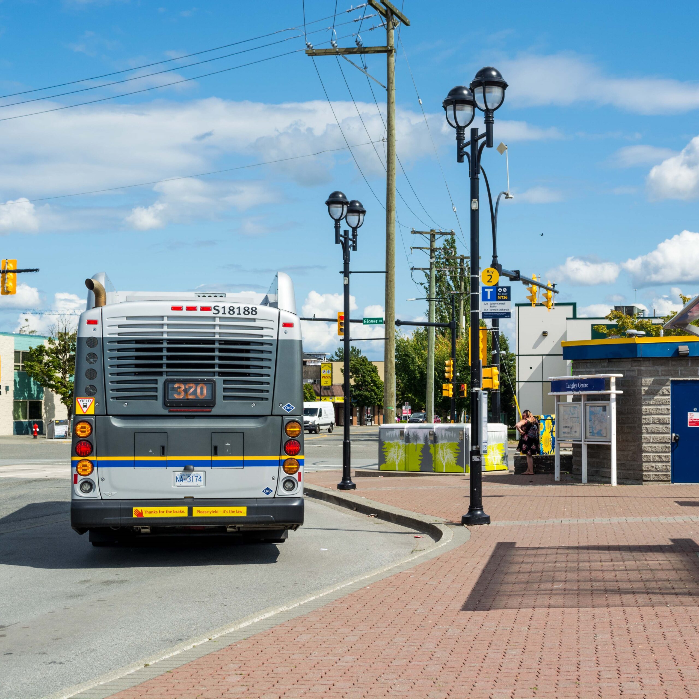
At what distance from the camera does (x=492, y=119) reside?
40.8 ft

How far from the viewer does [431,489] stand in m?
17.3

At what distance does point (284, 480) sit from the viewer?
9.41 meters

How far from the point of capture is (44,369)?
5359cm

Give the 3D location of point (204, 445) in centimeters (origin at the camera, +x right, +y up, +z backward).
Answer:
(-155, -102, -929)

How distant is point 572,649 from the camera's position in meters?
5.61

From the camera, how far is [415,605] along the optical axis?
7.06 meters

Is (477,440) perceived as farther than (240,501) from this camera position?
Yes

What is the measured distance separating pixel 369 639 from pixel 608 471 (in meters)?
13.0

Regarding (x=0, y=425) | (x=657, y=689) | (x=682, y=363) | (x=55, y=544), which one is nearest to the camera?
(x=657, y=689)

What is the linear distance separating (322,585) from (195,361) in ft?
8.98

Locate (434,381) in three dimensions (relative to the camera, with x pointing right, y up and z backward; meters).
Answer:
(6.33, -2.41, -64.69)

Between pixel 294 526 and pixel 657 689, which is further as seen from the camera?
pixel 294 526

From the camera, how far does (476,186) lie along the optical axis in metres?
12.5

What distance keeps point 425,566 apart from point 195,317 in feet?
11.8

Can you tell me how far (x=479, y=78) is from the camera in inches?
478

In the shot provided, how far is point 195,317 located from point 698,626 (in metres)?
5.75

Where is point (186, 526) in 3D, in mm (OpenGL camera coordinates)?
(-1735, -1886, -9242)

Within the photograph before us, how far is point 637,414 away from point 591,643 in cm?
1236

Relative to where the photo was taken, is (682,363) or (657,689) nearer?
(657,689)

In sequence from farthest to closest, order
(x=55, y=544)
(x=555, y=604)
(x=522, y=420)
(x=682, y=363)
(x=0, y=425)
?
(x=0, y=425), (x=522, y=420), (x=682, y=363), (x=55, y=544), (x=555, y=604)

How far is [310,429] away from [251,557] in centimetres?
5276

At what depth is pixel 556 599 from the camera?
23.4 ft
